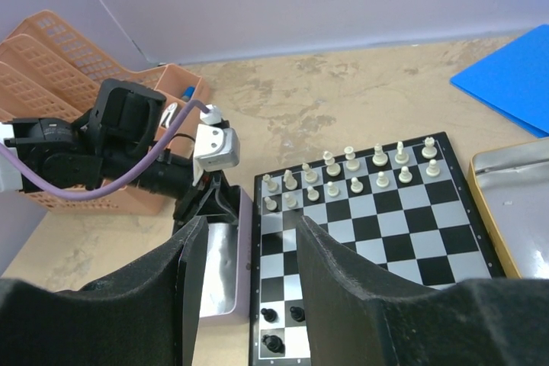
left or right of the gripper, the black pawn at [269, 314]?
right

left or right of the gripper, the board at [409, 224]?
right

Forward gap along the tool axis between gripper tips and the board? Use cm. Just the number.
13.1

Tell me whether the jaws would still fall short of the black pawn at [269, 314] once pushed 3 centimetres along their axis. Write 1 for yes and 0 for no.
1

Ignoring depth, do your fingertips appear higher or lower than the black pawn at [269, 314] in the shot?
higher

